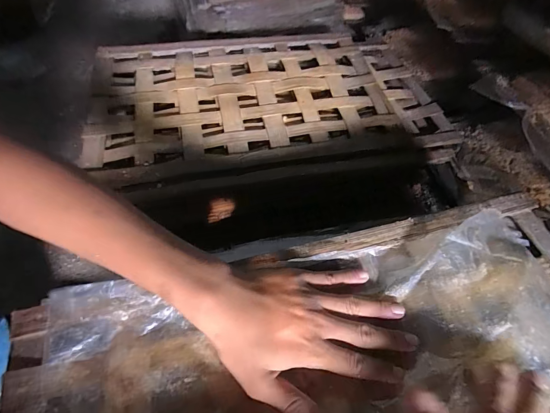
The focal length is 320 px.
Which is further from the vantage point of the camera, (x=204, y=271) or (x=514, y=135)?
(x=514, y=135)

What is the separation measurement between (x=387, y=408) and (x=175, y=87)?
56.5 centimetres

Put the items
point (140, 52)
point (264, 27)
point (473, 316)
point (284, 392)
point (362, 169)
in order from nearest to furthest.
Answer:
point (284, 392), point (473, 316), point (362, 169), point (140, 52), point (264, 27)

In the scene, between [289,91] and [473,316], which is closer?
[473,316]

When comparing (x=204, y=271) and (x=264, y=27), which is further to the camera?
(x=264, y=27)

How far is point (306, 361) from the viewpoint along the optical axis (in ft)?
0.827

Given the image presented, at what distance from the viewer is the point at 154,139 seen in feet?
1.684

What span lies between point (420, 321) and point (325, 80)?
47.5 cm

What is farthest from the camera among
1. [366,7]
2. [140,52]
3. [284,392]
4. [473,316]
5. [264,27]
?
[366,7]

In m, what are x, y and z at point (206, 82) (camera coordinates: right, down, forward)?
(-0.127, -0.230, 0.591)

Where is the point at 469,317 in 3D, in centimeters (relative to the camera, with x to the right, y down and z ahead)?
(17.2, 9.8, 28.2)

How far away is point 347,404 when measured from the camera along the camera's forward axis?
0.843 feet

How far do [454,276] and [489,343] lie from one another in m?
0.060

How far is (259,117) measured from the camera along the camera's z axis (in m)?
0.552

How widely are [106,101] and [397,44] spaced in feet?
2.401

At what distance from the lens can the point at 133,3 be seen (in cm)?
141.7

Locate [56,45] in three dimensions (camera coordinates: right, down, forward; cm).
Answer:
(-65.7, -48.4, 96.0)

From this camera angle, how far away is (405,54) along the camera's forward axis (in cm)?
85.0

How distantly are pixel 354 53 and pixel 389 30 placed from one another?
11.91 inches

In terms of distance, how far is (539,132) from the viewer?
1.753 feet

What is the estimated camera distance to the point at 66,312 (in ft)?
0.893

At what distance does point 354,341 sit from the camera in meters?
0.268

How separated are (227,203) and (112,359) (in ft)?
0.914
